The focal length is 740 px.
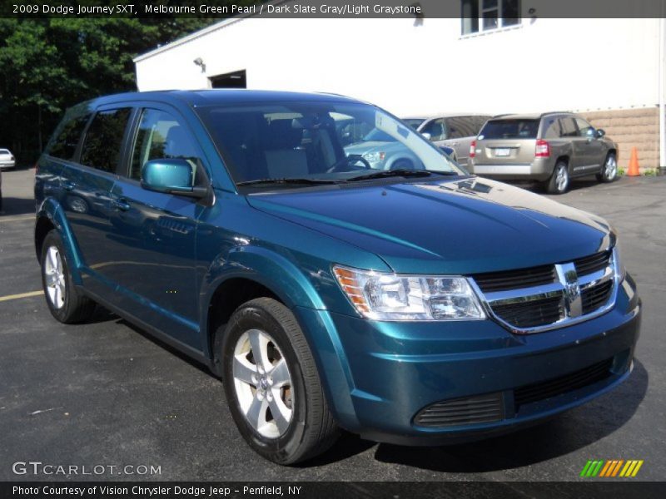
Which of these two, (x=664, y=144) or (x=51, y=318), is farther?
(x=664, y=144)

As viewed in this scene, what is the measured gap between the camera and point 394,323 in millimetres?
2893

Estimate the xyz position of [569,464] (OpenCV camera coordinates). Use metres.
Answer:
(1.10, 1.00, 3.44)

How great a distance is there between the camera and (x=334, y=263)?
3.05 metres

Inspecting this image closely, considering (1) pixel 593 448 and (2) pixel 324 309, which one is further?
(1) pixel 593 448

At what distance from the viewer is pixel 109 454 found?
3.62 metres

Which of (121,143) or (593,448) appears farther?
(121,143)

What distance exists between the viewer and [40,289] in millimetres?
7426

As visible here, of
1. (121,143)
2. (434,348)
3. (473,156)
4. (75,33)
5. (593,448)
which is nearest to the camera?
(434,348)

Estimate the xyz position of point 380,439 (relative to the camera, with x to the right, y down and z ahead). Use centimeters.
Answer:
(19, 78, 302)

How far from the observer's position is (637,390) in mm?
4355

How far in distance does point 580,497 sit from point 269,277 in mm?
1635

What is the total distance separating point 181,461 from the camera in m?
3.53

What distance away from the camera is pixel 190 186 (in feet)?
12.8

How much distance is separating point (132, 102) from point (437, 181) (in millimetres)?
2180

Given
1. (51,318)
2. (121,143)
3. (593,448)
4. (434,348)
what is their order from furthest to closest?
(51,318) → (121,143) → (593,448) → (434,348)

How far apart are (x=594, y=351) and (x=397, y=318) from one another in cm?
95

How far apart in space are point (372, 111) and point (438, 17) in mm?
19434

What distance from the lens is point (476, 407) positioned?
296cm

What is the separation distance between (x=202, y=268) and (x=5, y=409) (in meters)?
1.51

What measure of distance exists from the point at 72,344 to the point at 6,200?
13942 mm

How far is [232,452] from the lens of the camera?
361cm

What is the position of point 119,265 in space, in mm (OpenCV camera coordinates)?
(-1365, 104, 4730)
